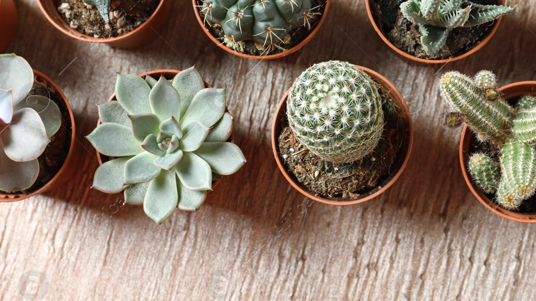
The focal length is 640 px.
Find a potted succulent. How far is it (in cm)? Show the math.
Pixel: (164, 141)
Endpoints: (126, 203), (202, 80)
Span in pixels = √((202 - 126)² + (203 - 80)²) = 145 px
True span ≈ 5.9 cm
Depth = focal length · true span / span in pixels = 640 · 5.9 / 145 = 26.0 cm
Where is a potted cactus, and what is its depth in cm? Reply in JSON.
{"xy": [525, 144], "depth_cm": 24.5}
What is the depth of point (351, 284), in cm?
30.0
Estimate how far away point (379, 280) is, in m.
0.299
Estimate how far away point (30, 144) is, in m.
0.248
